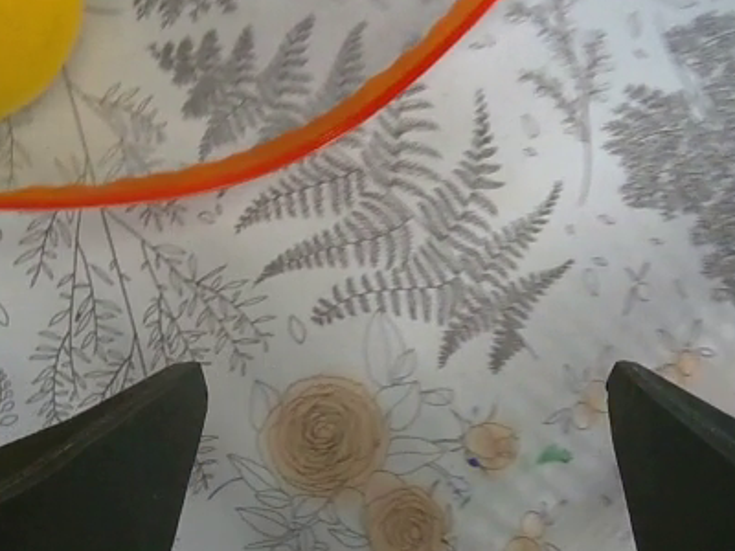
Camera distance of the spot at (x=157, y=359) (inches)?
Roughly 9.1 inches from the viewpoint.
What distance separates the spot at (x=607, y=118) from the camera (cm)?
26.1 centimeters from the camera.
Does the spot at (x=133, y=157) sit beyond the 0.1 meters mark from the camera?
yes
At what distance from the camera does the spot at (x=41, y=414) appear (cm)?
That's 22.5 centimeters.
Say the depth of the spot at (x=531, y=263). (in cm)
I'd say 25.2 centimeters.
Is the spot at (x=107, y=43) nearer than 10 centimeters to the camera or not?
no
